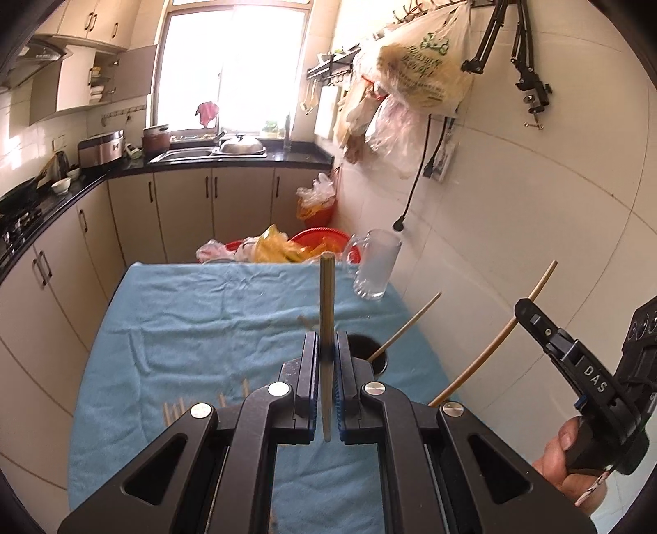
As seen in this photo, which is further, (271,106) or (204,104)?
(271,106)

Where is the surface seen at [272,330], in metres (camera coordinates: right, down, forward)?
(-0.104, 0.109, 0.475)

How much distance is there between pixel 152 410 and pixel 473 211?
0.75 metres

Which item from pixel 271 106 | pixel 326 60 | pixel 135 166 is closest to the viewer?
pixel 326 60

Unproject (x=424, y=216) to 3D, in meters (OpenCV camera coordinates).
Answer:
(0.285, -0.165, 0.681)

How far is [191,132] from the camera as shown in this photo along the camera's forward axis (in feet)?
5.06

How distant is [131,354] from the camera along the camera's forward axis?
345 millimetres

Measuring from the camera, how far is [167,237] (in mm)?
1395

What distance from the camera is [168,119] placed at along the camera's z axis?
1.42m

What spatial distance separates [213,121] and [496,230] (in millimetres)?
1930

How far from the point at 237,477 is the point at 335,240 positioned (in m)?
1.02

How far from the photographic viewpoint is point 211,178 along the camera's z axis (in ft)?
4.17

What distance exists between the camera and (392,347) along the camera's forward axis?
49.0 cm

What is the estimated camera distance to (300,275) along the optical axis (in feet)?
2.07

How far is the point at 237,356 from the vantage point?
41.1 cm

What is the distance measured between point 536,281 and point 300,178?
1332 mm
